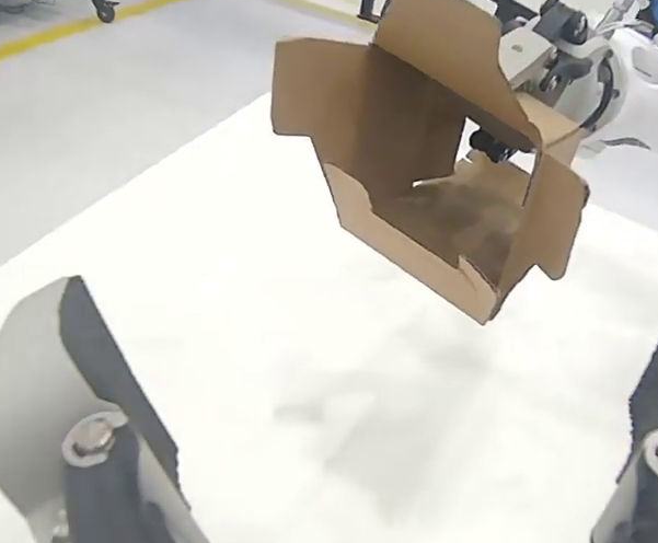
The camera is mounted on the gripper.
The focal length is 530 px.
Input: The spot at pixel <394, 200> and the spot at pixel <655, 140>: distance?
(A) 123 mm (B) 240 mm
Output: (B) 240 mm
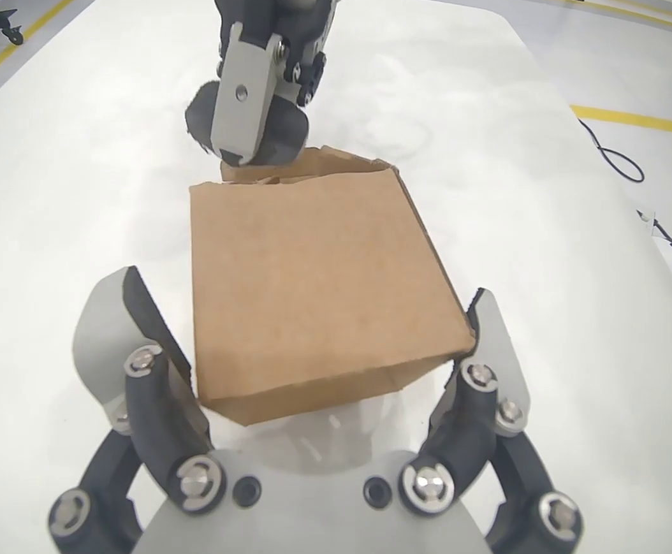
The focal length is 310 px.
Input: The spot at pixel <534, 237> and the spot at pixel <255, 247>: distance?
(A) 210 mm (B) 137 mm
Output: (A) 210 mm
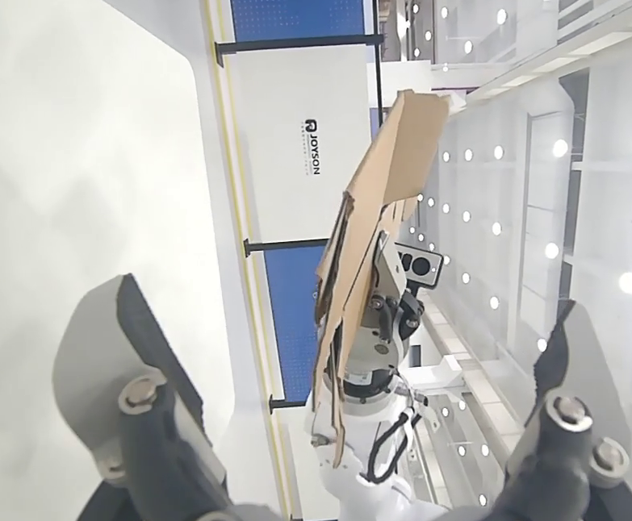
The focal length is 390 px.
Input: The spot at pixel <425, 47> and the spot at pixel <93, 85>: distance?
(A) 7061 mm (B) 13873 mm (C) 5037 mm (D) 9897 mm
Output: (A) 7061 mm
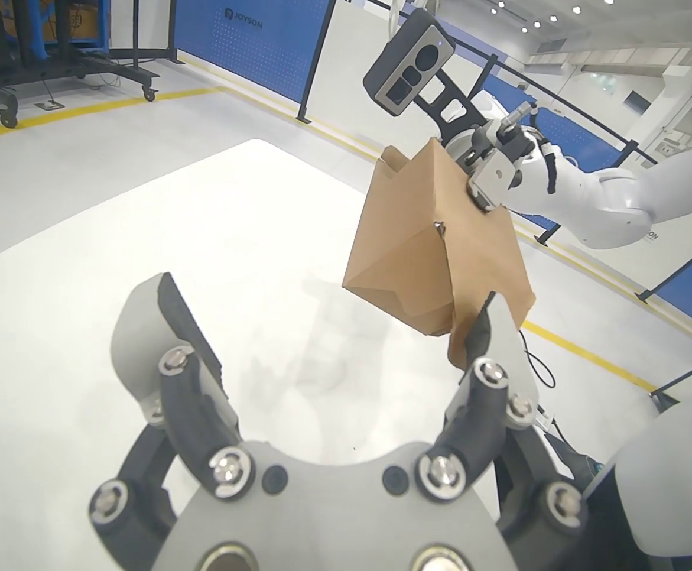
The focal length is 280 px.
Input: The spot at pixel <234, 470> and the spot at pixel <613, 513>: distance?
(A) 649 mm (B) 1174 mm
Output: (A) 649 mm
